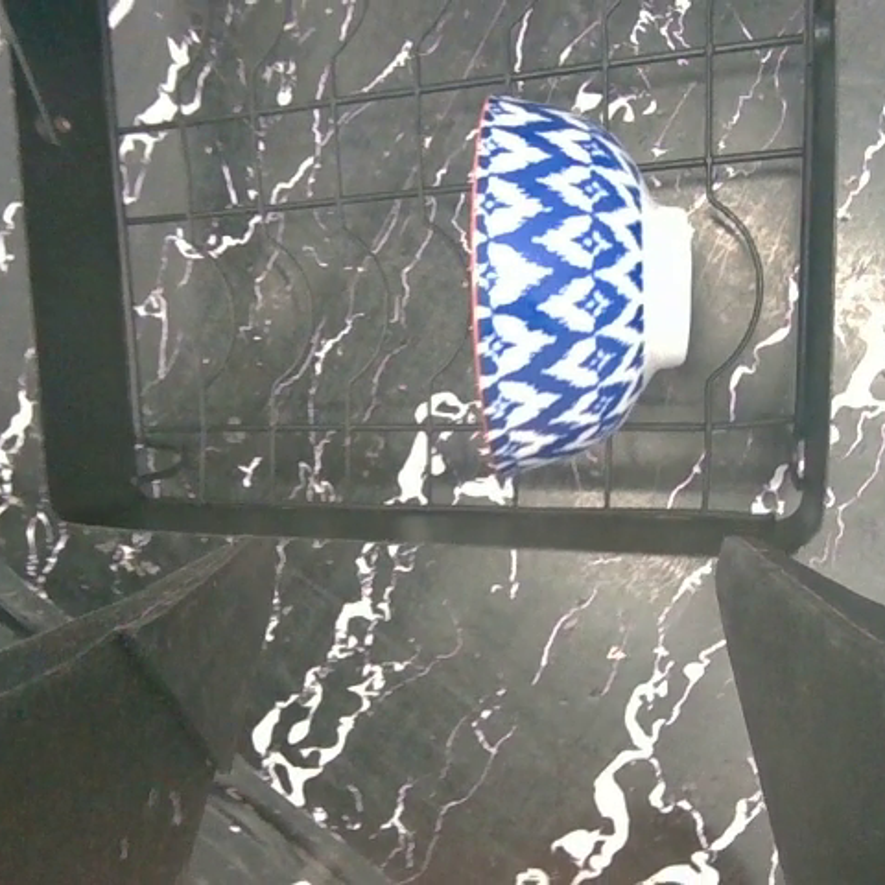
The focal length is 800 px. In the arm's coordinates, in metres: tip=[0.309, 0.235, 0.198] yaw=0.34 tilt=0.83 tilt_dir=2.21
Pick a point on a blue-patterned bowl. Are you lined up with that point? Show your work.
Blue-patterned bowl: pixel (581, 312)
Going straight down, the gripper lands at: (617, 456)
Offset right in the picture ≈ 0.009 m, after correcting for the viewing angle (in raw pixels, the point is left of the landing spot)
Offset up in the picture ≈ 0.048 m
Picture right, in the arm's axes = (cos(yaw), sin(yaw)) = (cos(0.34), sin(0.34)) = (0.943, 0.333)
Picture up, in the arm's axes = (-sin(yaw), cos(yaw)) = (-0.333, 0.943)
Move = offset right × picture right + offset up × picture up = 0.009 × (0.943, 0.333) + 0.048 × (-0.333, 0.943) = (-0.007, 0.048) m
Target = tip + move = (0.309, 0.235) + (-0.007, 0.048) = (0.302, 0.283) m
Distance to move = √((-0.007)² + 0.048²) = 0.049 m
Lined up (within 0.02 m)? 0.049 ≥ 0.02, so no
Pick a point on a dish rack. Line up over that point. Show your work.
Dish rack: pixel (251, 128)
Going straight down, the gripper lands at: (617, 456)
Offset right in the picture ≈ -0.158 m
Offset up in the picture ≈ 0.140 m
Picture right, in the arm's axes = (cos(yaw), sin(yaw)) = (cos(0.34), sin(0.34)) = (0.943, 0.333)
Picture up, in the arm's axes = (-sin(yaw), cos(yaw)) = (-0.333, 0.943)
Move = offset right × picture right + offset up × picture up = -0.158 × (0.943, 0.333) + 0.140 × (-0.333, 0.943) = (-0.196, 0.079) m
Target = tip + move = (0.309, 0.235) + (-0.196, 0.079) = (0.113, 0.314) m
Distance to move = √((-0.196)² + 0.079²) = 0.211 m
Lined up before moving (within 0.02 m)? 0.211 ≥ 0.02, so no
